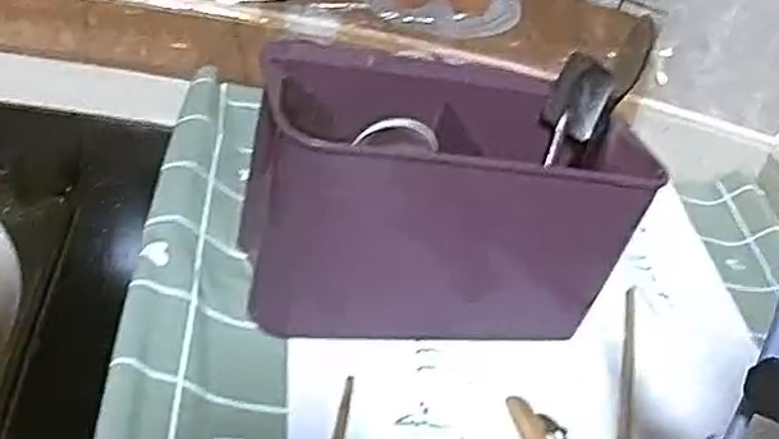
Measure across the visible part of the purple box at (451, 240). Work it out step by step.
True span ≈ 14.1 cm
Edges: (447, 340), (461, 60)
Span in pixels = sqrt((461 - 447)^2 + (340 - 60)^2) = 280 px
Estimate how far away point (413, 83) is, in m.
0.371
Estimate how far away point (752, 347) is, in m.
0.440
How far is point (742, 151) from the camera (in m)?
0.558
